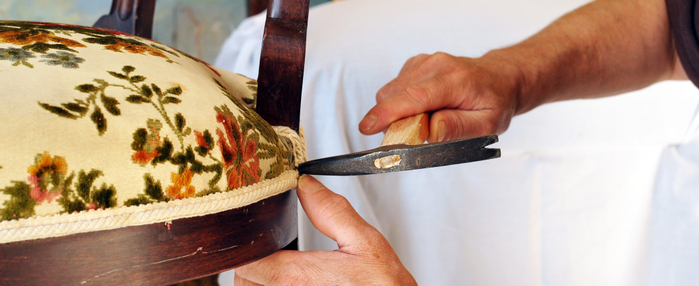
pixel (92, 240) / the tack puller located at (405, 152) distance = 185 mm
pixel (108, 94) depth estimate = 359 mm
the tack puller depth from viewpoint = 394 mm
